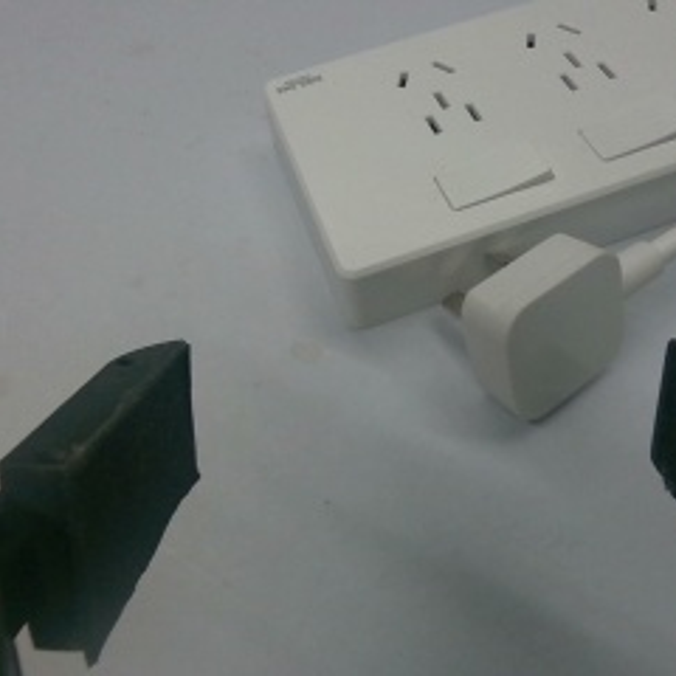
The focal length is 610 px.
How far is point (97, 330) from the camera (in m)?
0.18
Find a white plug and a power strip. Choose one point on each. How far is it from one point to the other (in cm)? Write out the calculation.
White plug: pixel (542, 314), depth ≈ 13.5 cm
Power strip: pixel (578, 119), depth ≈ 17.5 cm
Offset across the image ≈ 6.2 cm
Depth offset = 17.5 - 13.5 = 4.0 cm
Distance = √(offset across the image² + depth offset²) = √(6.2² + 4.0²) = 7.4 cm
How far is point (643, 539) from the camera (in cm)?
13.9
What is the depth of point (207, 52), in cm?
25.3
